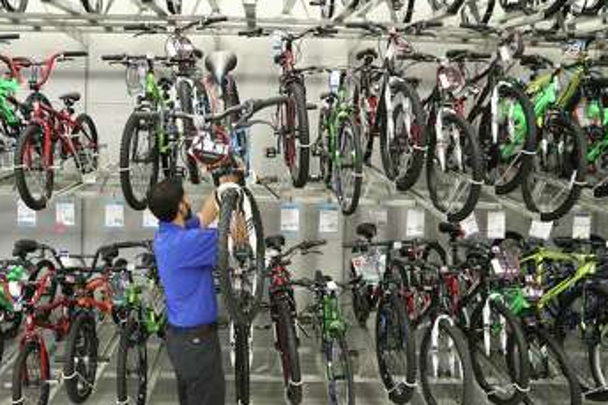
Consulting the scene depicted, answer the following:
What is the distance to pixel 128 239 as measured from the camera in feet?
16.0

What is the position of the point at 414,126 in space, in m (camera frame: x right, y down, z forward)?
(0.60, -0.41, 3.20)

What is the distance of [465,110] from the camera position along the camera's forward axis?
4.09 metres

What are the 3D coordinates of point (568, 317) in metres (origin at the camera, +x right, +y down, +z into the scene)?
(1.71, 0.75, 3.84)

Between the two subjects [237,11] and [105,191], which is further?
[237,11]

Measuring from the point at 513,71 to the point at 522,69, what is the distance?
7 cm

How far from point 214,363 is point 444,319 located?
1462 mm

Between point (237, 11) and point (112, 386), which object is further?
point (237, 11)

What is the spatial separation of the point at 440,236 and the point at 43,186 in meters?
3.29

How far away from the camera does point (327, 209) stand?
3656mm

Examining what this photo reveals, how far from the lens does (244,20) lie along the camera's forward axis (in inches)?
153

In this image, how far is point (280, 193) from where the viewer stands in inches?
147

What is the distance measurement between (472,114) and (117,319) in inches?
102

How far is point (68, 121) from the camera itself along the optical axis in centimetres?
364

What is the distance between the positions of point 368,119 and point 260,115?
4.87 ft

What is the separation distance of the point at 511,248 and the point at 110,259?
2.53 m

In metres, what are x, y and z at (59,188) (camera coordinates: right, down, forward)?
(-1.68, -0.10, 3.82)

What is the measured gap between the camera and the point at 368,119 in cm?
381

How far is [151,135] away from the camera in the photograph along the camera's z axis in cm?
340

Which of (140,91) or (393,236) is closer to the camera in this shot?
(140,91)

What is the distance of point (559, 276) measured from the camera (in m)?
3.71
